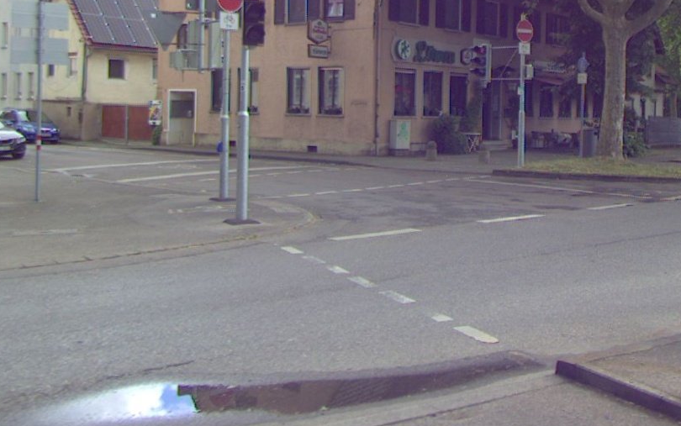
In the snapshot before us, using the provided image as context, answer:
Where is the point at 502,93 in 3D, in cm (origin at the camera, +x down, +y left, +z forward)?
(-479, -681, 3401)

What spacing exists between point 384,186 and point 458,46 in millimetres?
15108

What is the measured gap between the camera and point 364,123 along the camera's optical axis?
28.1 metres

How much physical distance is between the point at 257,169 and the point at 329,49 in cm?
896

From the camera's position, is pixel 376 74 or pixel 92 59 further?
pixel 92 59

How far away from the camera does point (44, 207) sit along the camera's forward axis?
14481mm

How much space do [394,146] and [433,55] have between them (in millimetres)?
3987

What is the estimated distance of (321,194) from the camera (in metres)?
16.0

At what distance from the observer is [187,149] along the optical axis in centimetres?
2945

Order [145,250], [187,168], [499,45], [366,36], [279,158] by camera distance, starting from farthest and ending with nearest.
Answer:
[499,45] → [366,36] → [279,158] → [187,168] → [145,250]

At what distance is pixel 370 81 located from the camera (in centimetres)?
2796

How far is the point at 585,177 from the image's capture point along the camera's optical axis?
1938cm

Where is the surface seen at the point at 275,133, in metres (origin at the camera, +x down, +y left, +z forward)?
(-2.88, 2.38, 31.09)

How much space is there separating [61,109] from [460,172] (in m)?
26.7

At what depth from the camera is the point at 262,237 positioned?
1020cm

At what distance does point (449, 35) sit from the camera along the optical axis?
101 feet

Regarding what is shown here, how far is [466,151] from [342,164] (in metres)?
6.32

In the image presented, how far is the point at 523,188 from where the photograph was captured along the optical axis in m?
16.9

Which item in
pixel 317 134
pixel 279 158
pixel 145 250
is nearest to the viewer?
pixel 145 250

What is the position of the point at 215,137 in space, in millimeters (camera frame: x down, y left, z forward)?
(-2941, 4915, 33601)

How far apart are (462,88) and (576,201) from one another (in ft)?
57.8

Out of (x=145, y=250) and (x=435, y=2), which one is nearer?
(x=145, y=250)

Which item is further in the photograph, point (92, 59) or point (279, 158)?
point (92, 59)
